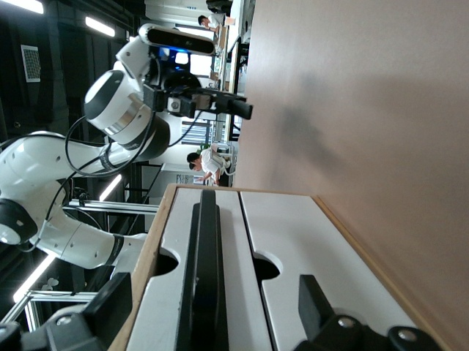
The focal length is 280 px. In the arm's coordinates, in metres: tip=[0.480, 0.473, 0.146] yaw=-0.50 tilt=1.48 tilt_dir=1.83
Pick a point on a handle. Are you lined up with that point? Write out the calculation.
Handle: at (207, 278)
Spot straight below the gripper: (447, 286)
Offset right in the picture: about 0.007 m, ignoring height (the point only appears left of the landing spot because of the viewpoint)
Offset up in the picture: about -0.003 m
Picture right, in the arm's axes = (cos(yaw), sin(yaw)) = (cos(-0.50), sin(-0.50)) = (0.878, -0.479)
Picture up, in the arm's axes = (-sin(yaw), cos(yaw)) = (0.479, 0.878)
Move = offset right * picture right + offset up * picture up = 0.007 * (0.878, -0.479) + (-0.003) * (0.479, 0.878) = (0.005, -0.006) m
New position = tip + move = (0.480, 0.473) + (0.005, -0.006) = (0.485, 0.467) m
Distance to move = sqrt(0.005^2 + (-0.006)^2) = 0.008 m
Lined up (within 0.02 m)? 0.008 < 0.02, so yes
